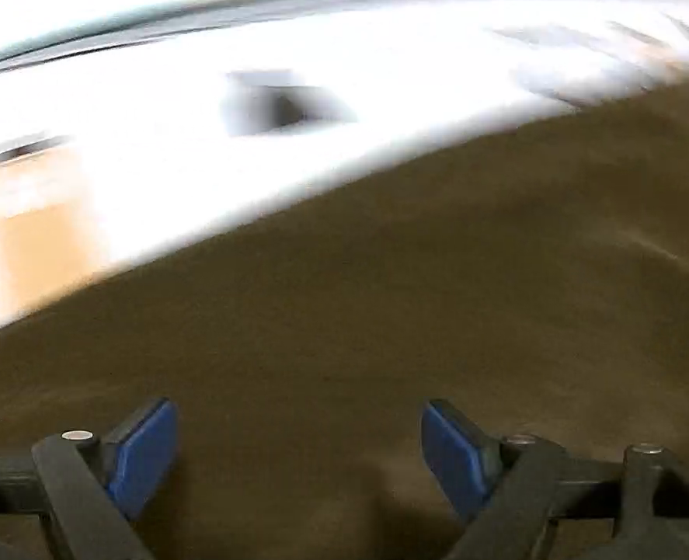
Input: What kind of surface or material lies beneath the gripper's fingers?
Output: Dark brownish cloth-like material
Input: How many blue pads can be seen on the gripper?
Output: There are two blue pads.
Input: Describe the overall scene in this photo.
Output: A dark gripper with blue-padded fingers is open in front of a large expanse of dark brownish, cloth-like material. Behind it is a bright white area with blurry shapes, including a dark one near the top and an orange one at the left. The background is smeared, as if by motion.
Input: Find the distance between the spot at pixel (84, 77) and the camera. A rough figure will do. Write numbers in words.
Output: thirty-three centimetres
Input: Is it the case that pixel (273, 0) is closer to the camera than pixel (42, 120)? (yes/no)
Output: no
